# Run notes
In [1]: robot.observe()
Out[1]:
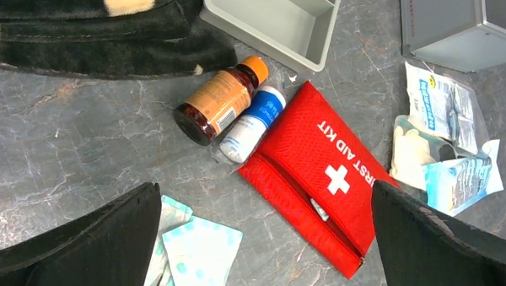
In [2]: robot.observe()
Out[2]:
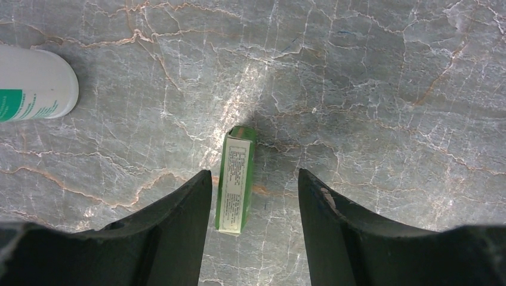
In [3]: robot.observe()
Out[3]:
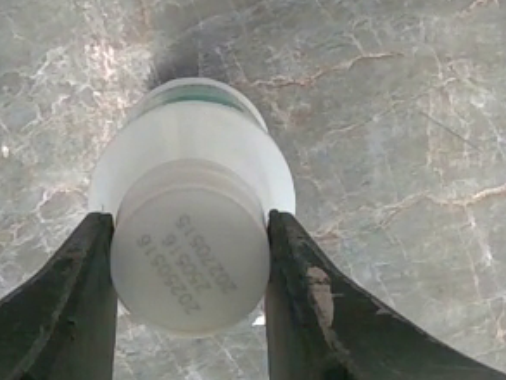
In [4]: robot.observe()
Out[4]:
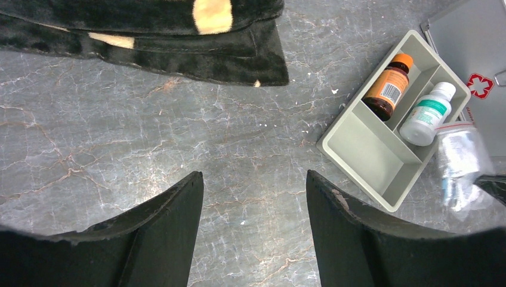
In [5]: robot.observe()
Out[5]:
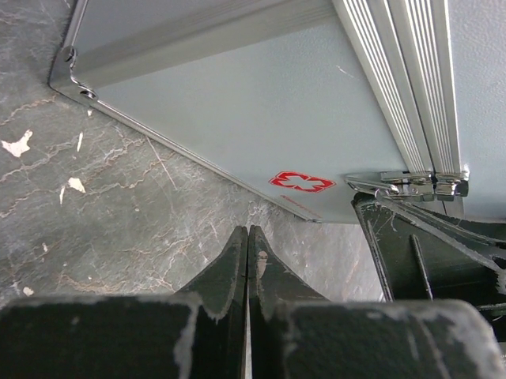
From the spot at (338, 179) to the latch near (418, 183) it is 4 centimeters.
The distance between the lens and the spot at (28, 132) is 12 centimeters.
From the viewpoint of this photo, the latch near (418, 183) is 17 centimeters away.
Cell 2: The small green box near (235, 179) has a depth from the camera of 14 centimeters.
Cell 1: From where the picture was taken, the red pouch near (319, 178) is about 39 centimeters away.
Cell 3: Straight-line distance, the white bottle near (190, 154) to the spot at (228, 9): 10 centimeters.
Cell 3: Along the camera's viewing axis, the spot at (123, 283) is 13 centimeters out.
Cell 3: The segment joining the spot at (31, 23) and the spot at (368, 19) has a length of 11 centimeters.
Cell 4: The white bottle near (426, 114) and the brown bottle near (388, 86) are 7 centimeters apart.
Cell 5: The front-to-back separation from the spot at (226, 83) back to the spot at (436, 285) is 8 centimeters.
